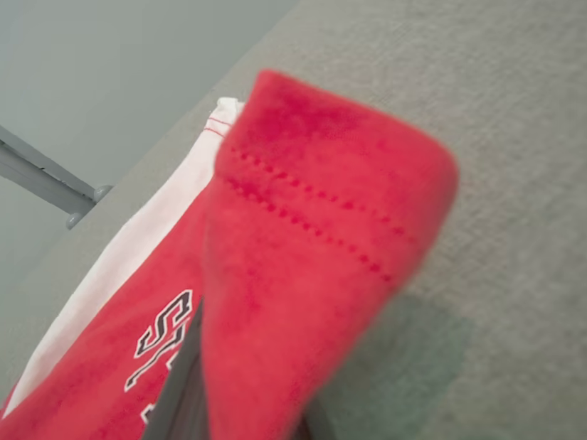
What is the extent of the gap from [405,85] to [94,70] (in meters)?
0.456

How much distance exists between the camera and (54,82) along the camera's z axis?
433mm

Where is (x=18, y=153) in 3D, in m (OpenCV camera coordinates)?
(-0.397, -0.098, 0.453)

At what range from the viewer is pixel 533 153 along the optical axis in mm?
118

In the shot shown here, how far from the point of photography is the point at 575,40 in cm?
13.5

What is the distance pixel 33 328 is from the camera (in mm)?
208

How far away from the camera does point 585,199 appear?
0.104m

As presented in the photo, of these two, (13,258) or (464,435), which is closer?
(464,435)

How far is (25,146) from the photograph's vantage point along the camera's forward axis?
45.2 cm

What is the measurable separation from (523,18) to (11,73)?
0.526 m

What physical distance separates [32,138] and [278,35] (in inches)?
16.10

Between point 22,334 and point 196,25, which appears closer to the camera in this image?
point 22,334

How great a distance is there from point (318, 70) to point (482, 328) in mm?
158

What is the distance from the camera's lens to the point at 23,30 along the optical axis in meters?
0.388

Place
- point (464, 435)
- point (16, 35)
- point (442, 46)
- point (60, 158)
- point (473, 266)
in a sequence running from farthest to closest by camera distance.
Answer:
point (60, 158) > point (16, 35) > point (442, 46) > point (473, 266) > point (464, 435)

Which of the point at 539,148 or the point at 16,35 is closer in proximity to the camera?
the point at 539,148

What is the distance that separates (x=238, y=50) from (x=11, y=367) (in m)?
0.503

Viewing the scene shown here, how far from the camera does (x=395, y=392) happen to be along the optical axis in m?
0.095

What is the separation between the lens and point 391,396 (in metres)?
0.095

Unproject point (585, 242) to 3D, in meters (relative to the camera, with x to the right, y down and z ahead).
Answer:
(0.072, 0.006, 0.098)

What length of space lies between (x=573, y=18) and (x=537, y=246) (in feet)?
0.309

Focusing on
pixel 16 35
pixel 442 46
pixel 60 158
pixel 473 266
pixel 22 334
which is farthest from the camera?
pixel 60 158

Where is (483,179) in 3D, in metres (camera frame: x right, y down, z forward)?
(0.058, -0.012, 0.120)
